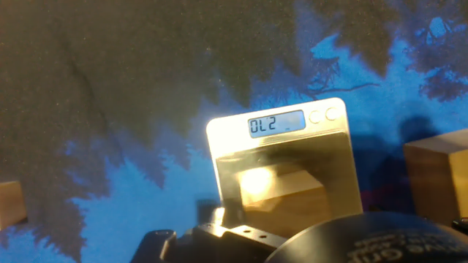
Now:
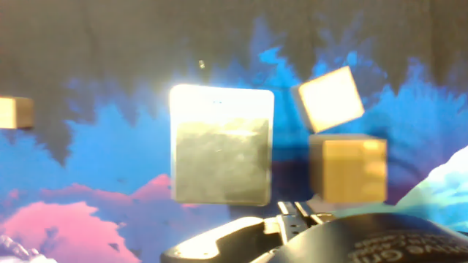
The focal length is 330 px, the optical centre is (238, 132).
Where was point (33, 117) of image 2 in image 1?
[26, 205]
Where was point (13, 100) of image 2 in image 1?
out of view
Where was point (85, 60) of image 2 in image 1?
[78, 113]
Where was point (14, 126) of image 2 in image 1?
[1, 227]
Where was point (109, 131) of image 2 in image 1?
[130, 200]
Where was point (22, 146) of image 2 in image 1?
[20, 246]
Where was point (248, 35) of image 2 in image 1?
[290, 29]
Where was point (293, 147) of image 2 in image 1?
[383, 166]
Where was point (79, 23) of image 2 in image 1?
[60, 65]
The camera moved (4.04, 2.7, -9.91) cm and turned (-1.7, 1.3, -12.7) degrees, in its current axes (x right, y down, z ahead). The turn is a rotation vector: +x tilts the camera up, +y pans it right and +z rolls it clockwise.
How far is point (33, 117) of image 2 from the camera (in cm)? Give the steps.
Same point in image 1: (26, 205)
Lens distortion: small
Without the rotation = (26, 205) rotated by (1.7, -1.3, 12.7) degrees = (6, 146)
Shift in y = 146 - 117 = 29 px
Pixels from centre = 146 - 132 = 14 px
Depth = (focal length × move down - pixels from centre × move ahead) / shift = (330 × 2.7 - 14 × (-9.91)) / 29 = (891 - (-138.74)) / 29 = 1029.74 / 29 = 35.5 cm
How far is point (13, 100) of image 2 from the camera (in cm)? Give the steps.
Same point in image 1: out of view, so can't triangulate
Depth ≈ 32.3 cm
